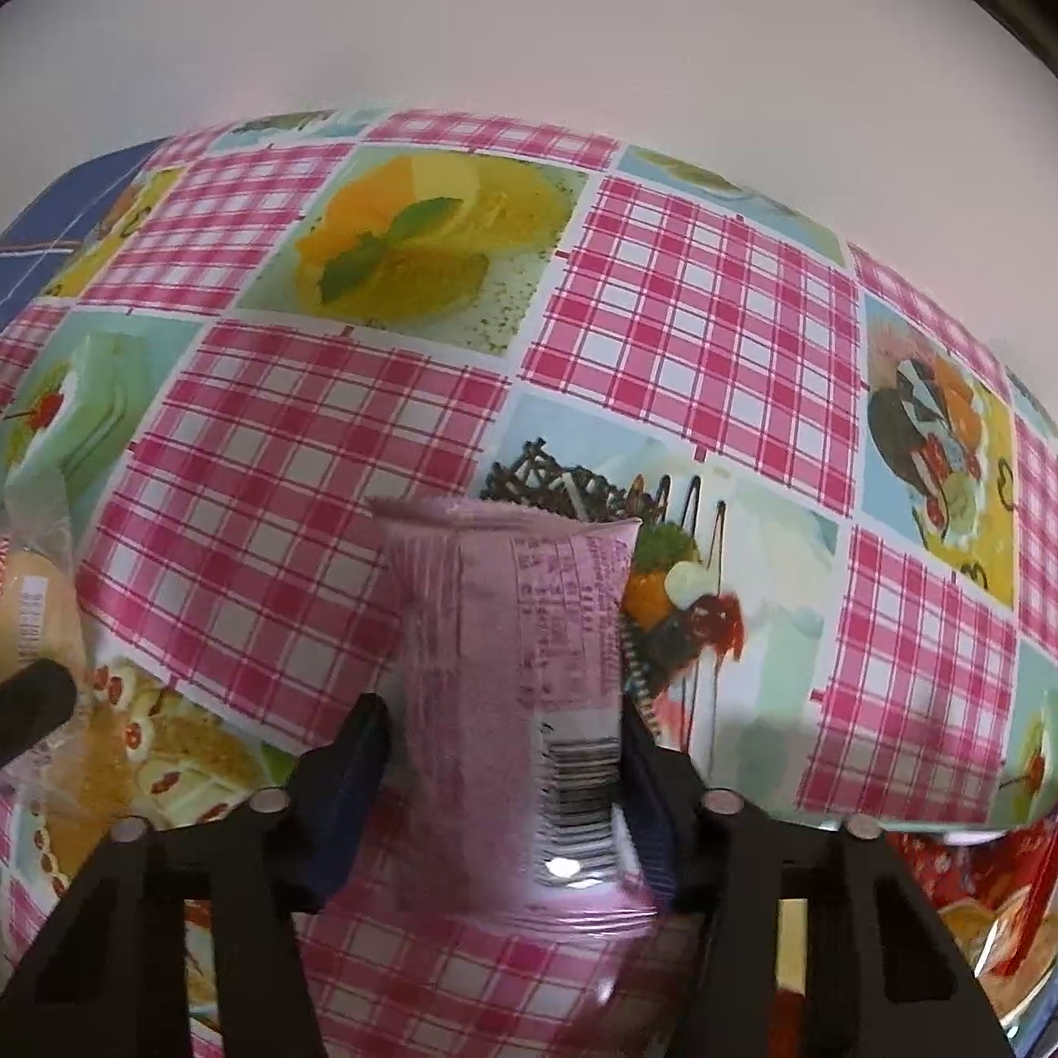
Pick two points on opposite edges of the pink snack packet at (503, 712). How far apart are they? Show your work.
Physical size ≈ 4.3 cm
Endpoints: (405, 716), (620, 709)
Size in the image = sqrt((620 - 405)^2 + (716 - 709)^2) = 215 px
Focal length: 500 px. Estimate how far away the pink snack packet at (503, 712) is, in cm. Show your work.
Distance = focal length * physical size / size in the image = 500 * 4.3 / 215 = 10.0 cm
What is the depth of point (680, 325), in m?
0.152
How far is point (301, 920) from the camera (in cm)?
10.8
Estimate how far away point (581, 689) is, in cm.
9.3
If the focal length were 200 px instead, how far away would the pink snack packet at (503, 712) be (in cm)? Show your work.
Distance = focal length * physical size / size in the image = 200 * 4.3 / 215 = 4.0 cm
